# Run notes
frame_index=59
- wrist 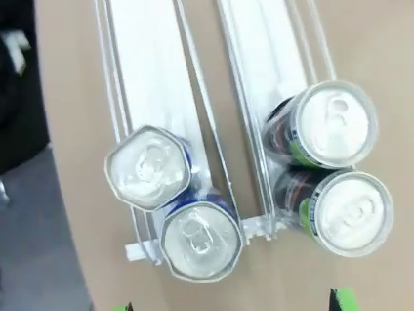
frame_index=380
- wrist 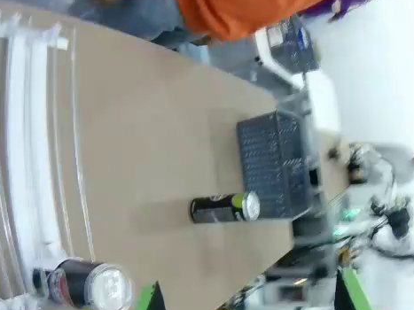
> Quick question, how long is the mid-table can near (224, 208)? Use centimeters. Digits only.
15
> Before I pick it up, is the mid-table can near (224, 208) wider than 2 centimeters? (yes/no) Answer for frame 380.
yes
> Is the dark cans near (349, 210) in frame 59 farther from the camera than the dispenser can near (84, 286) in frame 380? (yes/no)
no
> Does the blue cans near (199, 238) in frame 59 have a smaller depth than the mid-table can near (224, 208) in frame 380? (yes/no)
yes
